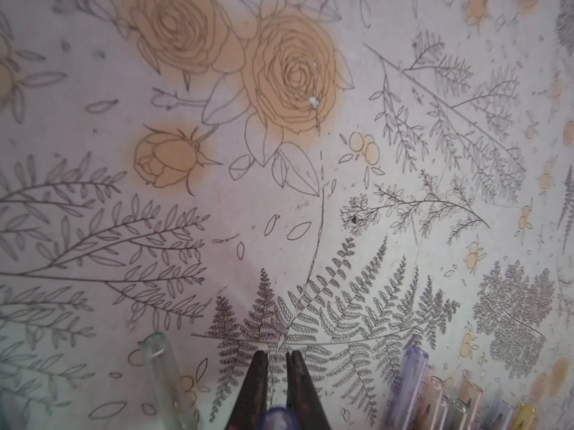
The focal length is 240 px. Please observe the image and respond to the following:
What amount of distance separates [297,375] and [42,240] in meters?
0.09

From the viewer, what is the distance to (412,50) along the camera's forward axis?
0.12 metres

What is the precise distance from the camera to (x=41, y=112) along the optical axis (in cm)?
6.5

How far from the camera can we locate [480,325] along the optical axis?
0.17 metres

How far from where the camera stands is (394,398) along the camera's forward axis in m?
0.14

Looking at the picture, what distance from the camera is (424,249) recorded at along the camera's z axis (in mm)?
137

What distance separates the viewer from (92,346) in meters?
0.07

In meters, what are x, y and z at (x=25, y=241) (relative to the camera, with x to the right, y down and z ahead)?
(-0.074, 0.007, 0.066)

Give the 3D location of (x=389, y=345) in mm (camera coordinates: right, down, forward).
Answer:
(56, 68, 133)

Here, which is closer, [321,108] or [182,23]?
[182,23]

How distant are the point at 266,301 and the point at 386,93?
104 mm

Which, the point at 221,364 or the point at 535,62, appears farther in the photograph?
the point at 535,62

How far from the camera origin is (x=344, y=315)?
0.383 ft

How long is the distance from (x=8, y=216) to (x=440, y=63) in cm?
18.3

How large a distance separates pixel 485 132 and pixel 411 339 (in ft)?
0.41

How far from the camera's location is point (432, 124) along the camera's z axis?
0.426 ft

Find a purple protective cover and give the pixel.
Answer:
(278,418)

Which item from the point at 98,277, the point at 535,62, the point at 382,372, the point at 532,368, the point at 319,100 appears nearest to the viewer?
the point at 98,277
